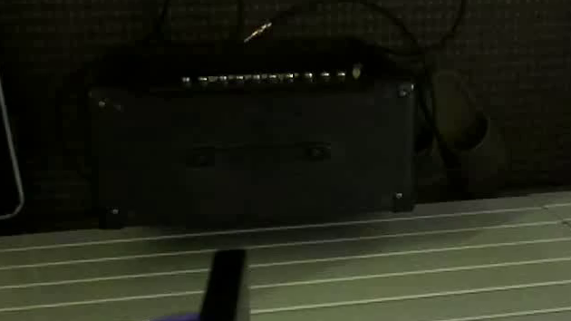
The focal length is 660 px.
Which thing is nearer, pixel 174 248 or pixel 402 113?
pixel 402 113

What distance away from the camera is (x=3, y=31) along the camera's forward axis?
1.241 metres

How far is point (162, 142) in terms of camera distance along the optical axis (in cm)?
96.1

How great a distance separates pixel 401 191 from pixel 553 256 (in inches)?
12.01

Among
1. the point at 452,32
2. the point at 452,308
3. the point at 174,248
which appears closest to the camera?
the point at 452,308

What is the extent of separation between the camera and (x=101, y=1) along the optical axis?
4.080ft

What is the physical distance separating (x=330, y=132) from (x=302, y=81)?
88 mm

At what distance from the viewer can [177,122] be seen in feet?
3.131

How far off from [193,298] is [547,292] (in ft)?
1.735

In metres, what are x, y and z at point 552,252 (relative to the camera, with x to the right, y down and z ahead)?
(0.455, 0.157, 1.111)

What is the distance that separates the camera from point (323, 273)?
1037 mm

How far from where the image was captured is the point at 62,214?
1333 mm

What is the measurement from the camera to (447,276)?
1.022m

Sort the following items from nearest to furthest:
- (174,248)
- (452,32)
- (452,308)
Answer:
(452,308)
(174,248)
(452,32)

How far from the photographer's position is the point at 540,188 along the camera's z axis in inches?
57.91

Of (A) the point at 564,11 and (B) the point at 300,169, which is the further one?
(A) the point at 564,11

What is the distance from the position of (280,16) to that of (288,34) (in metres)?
0.036

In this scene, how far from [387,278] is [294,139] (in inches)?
10.31

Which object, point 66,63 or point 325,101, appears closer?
point 325,101

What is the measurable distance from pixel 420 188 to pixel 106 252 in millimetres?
611

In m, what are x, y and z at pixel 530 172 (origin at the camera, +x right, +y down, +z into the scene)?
(0.544, 0.028, 1.460)

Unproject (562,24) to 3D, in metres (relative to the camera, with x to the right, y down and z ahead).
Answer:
(0.573, -0.279, 1.383)

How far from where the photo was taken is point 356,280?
3.312 feet
